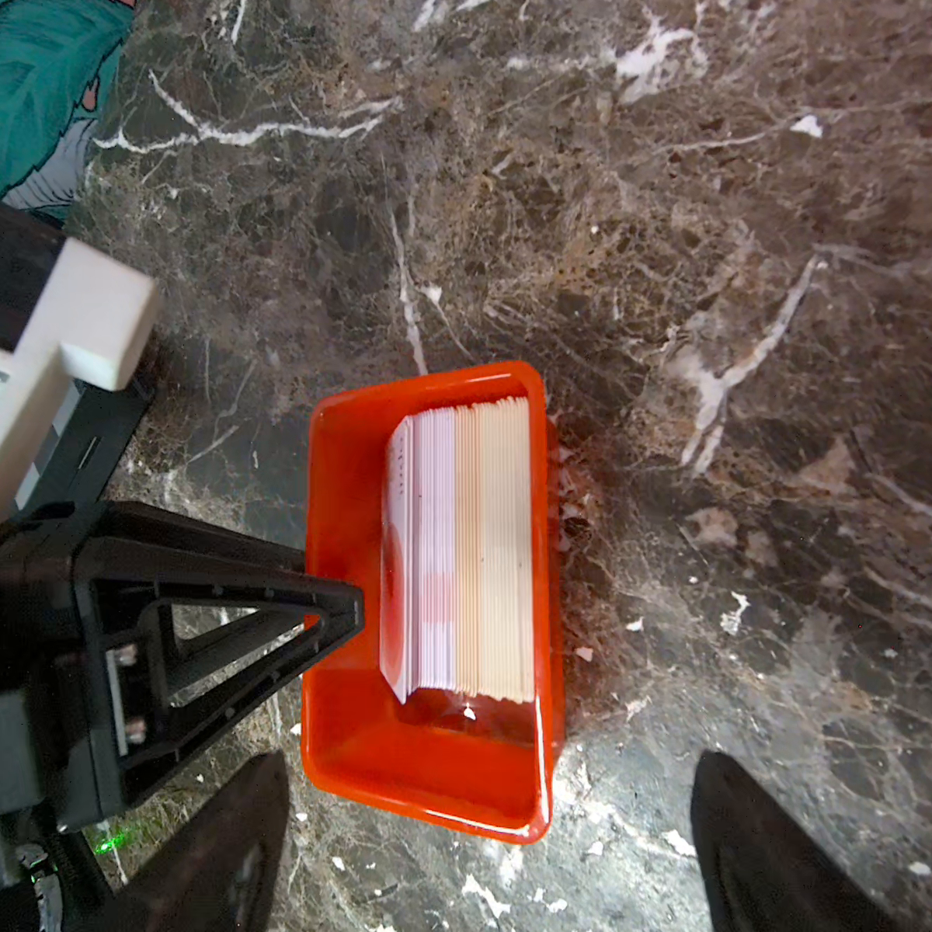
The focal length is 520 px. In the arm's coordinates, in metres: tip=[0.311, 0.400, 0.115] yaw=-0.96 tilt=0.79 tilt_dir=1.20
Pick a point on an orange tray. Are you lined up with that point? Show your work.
Orange tray: pixel (441, 749)
Spot straight below the gripper: (619, 683)
Error right in the picture: about -0.064 m
Error up in the picture: about -0.025 m
Picture right, in the arm's axes = (cos(yaw), sin(yaw)) = (cos(-0.96), sin(-0.96)) = (0.574, -0.819)
Picture up, in the arm's axes = (-sin(yaw), cos(yaw)) = (0.819, 0.574)
Move = error right * picture right + error up * picture up = -0.064 * (0.574, -0.819) + (-0.025) * (0.819, 0.574) = (-0.057, 0.038) m
New position = tip + move = (0.311, 0.400) + (-0.057, 0.038) = (0.254, 0.438) m
Distance to move = sqrt((-0.057)^2 + 0.038^2) = 0.069 m
Lined up (within 0.02 m)? 0.069 >= 0.02, so no
